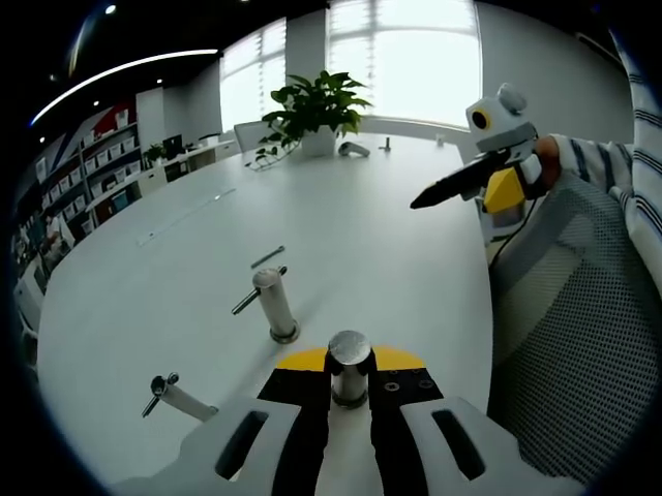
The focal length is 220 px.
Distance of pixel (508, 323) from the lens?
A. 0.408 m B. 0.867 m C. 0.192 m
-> C
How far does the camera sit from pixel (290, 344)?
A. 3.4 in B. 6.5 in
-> B
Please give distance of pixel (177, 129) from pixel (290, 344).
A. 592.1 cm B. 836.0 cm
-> A
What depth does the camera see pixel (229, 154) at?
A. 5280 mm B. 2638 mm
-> B
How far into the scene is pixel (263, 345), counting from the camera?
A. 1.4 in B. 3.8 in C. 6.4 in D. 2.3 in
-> C
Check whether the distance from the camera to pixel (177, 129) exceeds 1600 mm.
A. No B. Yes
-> B
